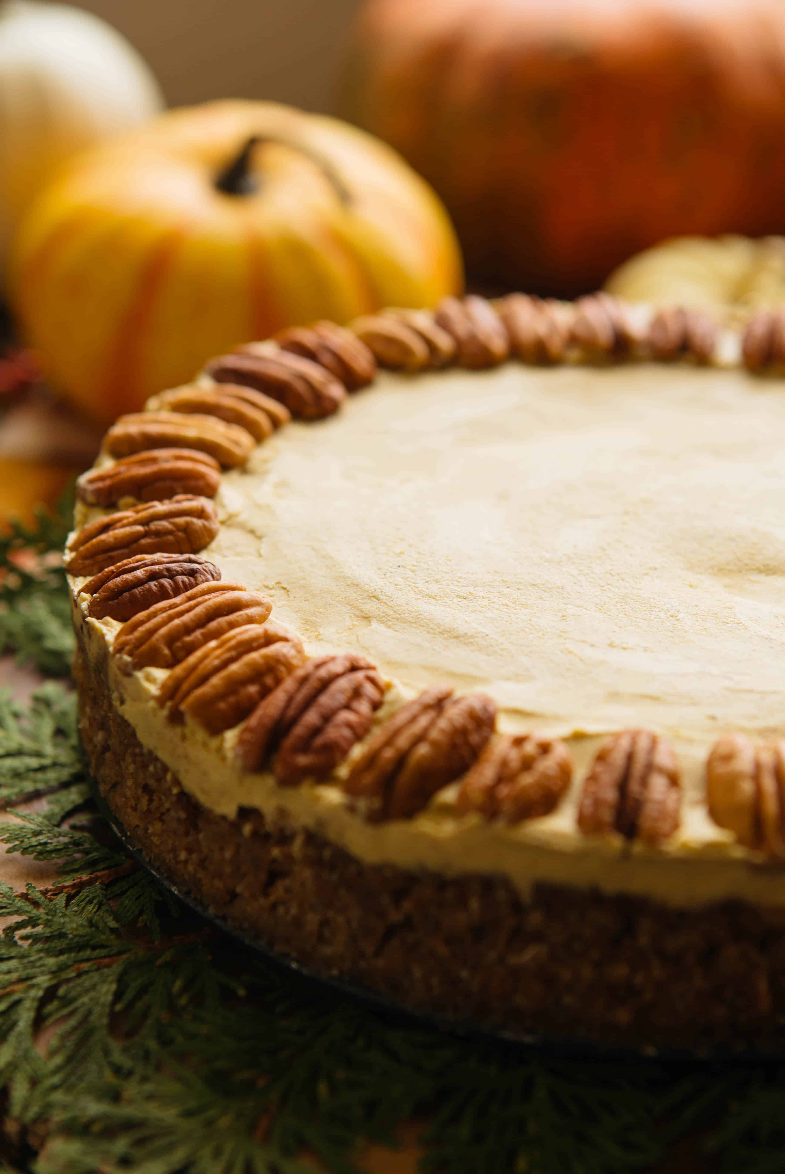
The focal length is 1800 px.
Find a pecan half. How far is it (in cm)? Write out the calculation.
Position in the image: (188, 623)
Edges: (113, 653), (263, 595)
Size in pixels = √((263 - 113)² + (653 - 595)²) = 161 px
Actual size ≈ 3.1 cm
Depth = focal length · actual size / size in pixels = 1800 · 3.1 / 161 = 34.7 cm
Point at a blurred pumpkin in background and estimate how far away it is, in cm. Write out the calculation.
Position in the image: (217, 245)
Edges: (13, 302), (429, 189)
Size in pixels = √((429 - 13)² + (302 - 189)²) = 431 px
Actual size ≈ 11.9 cm
Depth = focal length · actual size / size in pixels = 1800 · 11.9 / 431 = 49.7 cm
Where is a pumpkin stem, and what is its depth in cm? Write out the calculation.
Position in the image: (250, 182)
Edges: (224, 167), (336, 172)
Size in pixels = √((336 - 224)² + (172 - 167)²) = 112 px
Actual size ≈ 3.1 cm
Depth = focal length · actual size / size in pixels = 1800 · 3.1 / 112 = 49.8 cm
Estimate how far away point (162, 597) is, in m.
0.350
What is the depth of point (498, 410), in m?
0.416
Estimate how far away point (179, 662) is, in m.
0.339
